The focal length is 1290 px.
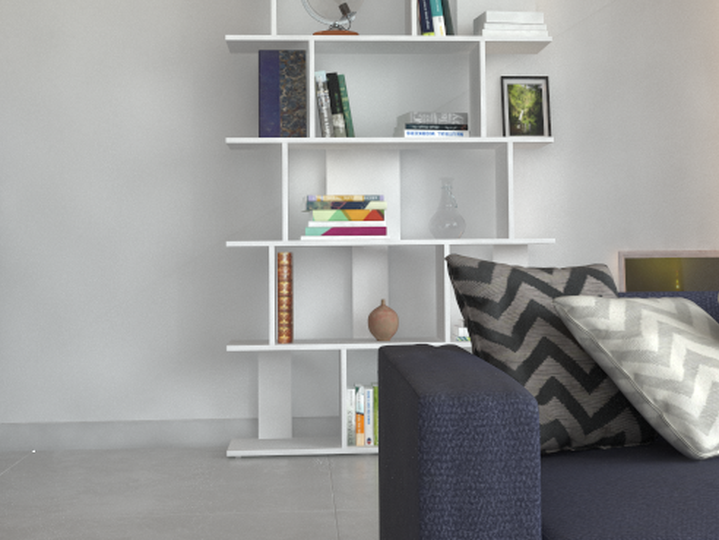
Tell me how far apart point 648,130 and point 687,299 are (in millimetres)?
2247

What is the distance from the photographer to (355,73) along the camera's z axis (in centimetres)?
480

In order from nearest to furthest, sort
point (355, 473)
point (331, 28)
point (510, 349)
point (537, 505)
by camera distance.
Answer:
point (537, 505), point (510, 349), point (355, 473), point (331, 28)

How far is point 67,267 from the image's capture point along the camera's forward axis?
476 centimetres

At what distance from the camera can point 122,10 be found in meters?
4.76

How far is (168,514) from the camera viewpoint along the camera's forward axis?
3552mm

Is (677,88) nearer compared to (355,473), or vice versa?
(355,473)

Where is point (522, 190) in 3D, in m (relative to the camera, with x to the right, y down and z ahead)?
(0.61, -0.30, 4.83)

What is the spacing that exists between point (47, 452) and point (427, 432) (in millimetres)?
3156

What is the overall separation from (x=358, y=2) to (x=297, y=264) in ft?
3.24

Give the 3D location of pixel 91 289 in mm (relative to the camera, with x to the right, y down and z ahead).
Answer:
(-977, 66, 4768)

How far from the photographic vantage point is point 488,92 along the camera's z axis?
482cm

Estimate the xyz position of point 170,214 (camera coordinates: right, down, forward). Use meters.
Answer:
(-0.69, -0.21, 4.78)

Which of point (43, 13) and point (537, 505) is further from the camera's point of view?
point (43, 13)

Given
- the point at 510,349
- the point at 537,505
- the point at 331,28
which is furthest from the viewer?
the point at 331,28

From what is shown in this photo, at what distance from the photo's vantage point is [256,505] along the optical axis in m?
3.65

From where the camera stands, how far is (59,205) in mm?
4757

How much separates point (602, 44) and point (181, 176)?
5.45 ft

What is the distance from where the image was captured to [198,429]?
15.7ft

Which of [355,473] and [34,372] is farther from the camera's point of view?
[34,372]

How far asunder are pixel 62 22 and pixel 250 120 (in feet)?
2.55

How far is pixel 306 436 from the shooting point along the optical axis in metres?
4.80

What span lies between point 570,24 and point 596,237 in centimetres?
82
